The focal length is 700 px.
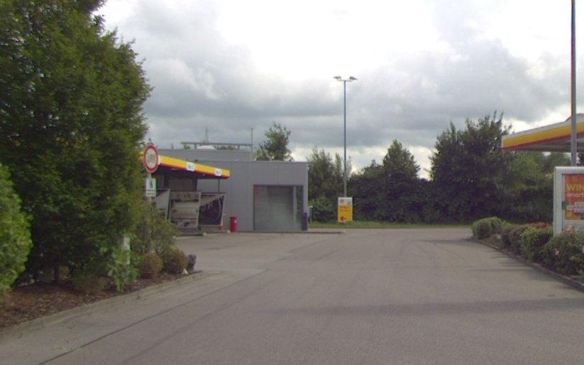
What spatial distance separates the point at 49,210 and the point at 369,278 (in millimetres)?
7305

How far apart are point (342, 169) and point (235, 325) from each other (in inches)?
2276

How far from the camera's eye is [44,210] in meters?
10.3

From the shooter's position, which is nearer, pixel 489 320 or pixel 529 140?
pixel 489 320

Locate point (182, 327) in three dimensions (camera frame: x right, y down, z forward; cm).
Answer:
(-133, 174, 887)

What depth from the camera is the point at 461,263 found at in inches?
775

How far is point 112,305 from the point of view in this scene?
34.9ft

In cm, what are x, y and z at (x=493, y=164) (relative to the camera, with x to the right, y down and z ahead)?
(1793, -157, 6097)

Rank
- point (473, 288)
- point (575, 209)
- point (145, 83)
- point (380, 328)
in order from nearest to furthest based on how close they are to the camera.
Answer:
point (380, 328)
point (145, 83)
point (473, 288)
point (575, 209)

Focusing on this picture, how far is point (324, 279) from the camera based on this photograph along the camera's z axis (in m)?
14.9

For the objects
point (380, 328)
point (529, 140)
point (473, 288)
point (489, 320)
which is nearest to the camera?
point (380, 328)

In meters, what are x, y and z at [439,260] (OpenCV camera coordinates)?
(4.41, 2.23, 20.43)

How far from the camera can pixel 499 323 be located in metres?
9.11

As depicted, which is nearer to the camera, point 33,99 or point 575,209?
point 33,99

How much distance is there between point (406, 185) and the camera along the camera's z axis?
62650 mm

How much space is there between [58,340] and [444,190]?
57073 millimetres

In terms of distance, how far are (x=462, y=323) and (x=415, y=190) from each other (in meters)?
54.7

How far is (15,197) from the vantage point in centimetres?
907

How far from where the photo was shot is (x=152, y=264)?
13.4 metres

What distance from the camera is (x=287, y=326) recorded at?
352 inches

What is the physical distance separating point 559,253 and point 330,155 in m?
48.1

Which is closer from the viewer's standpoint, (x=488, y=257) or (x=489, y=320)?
(x=489, y=320)

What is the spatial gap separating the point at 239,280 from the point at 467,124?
5225 cm
